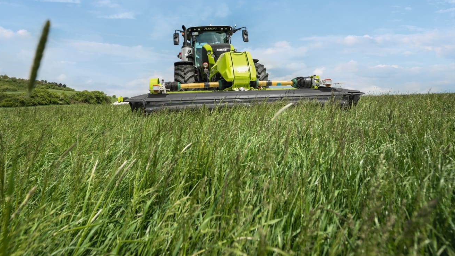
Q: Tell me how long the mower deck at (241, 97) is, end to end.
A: That's around 326 centimetres.
